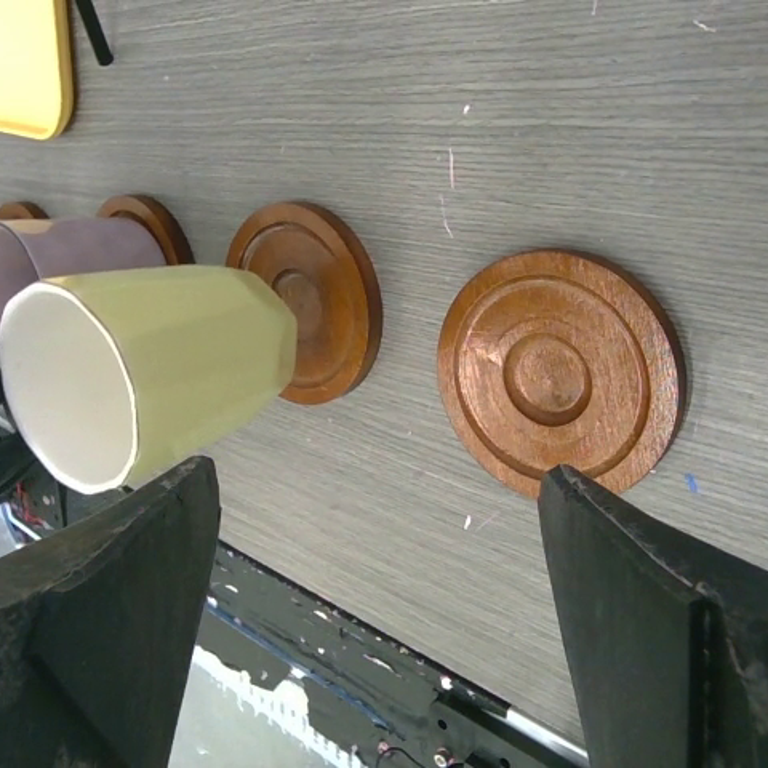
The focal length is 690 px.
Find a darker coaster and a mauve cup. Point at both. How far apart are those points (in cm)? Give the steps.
Darker coaster: at (293, 247), depth ≈ 36.2 cm
Mauve cup: at (29, 252), depth ≈ 37.1 cm
Difference in the image plane ≈ 14.4 cm
Depth difference = 37.1 − 36.2 = 0.9 cm
Distance = √(difference in the image plane² + depth difference²) = √(14.4² + 0.9²) = 14.4 cm
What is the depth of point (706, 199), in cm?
24.4
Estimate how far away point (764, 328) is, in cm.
24.3
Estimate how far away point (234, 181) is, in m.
0.391
